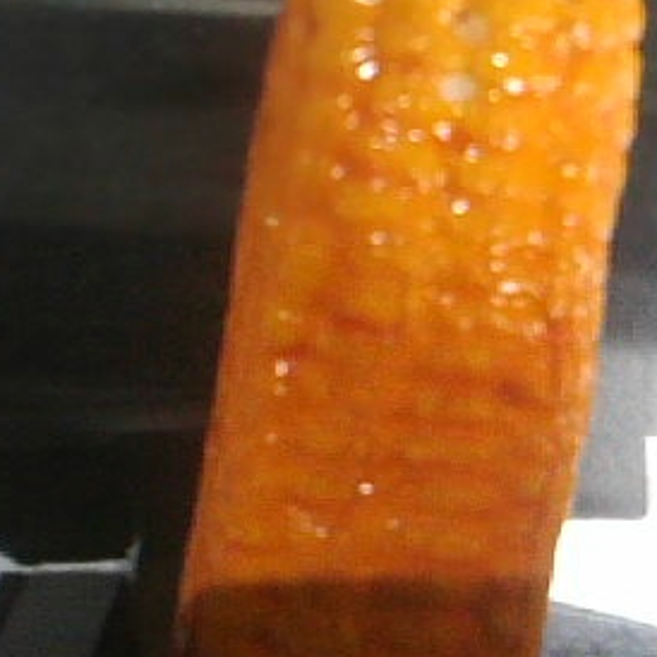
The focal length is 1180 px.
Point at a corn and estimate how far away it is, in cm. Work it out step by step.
Pixel: (444, 133)
Opposite edges: (227, 339), (589, 399)
Apparent size = √((589 - 227)² + (399 - 339)²) = 367 px
Real size ≈ 3.5 cm
Depth = focal length · real size / apparent size = 1180 · 3.5 / 367 = 11.3 cm
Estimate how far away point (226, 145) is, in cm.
13.9
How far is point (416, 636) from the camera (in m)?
0.11
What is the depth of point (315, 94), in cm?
10.5
